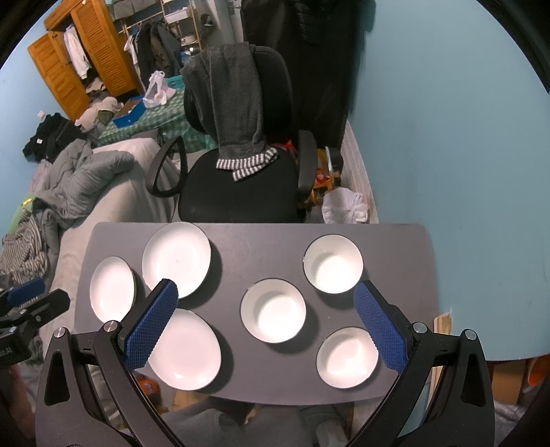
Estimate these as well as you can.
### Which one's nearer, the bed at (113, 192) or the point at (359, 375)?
the point at (359, 375)

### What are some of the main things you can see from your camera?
I can see white dishes on a gray table, a black office chair, a bed with clothes on it, and an orange wooden wardrobe.

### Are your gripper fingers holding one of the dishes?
No, they're empty.

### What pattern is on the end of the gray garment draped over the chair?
It has black and white stripes.

